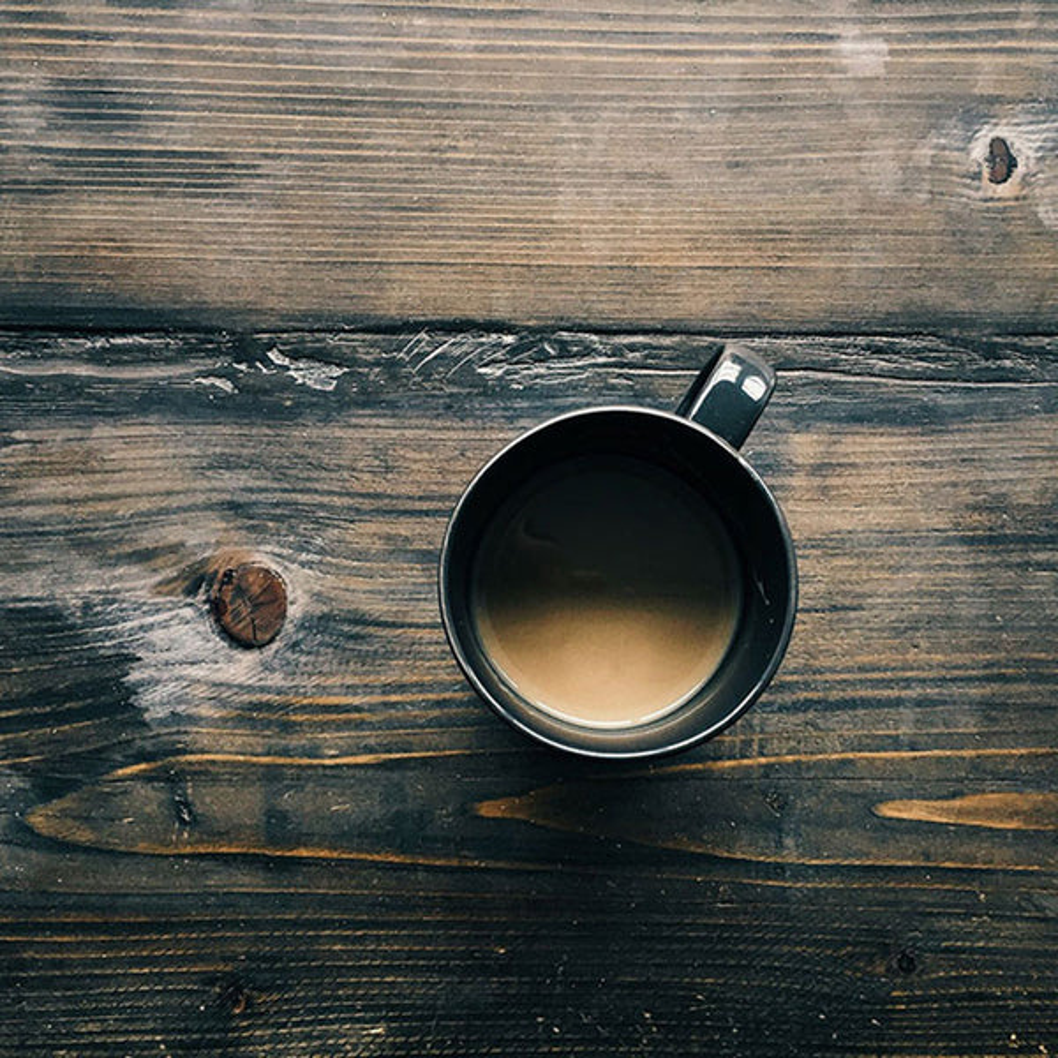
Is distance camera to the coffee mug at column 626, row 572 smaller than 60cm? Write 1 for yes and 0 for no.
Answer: 1
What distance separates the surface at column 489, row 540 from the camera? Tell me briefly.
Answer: Looks like 44.8cm.
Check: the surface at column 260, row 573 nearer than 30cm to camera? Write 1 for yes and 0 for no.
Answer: 0
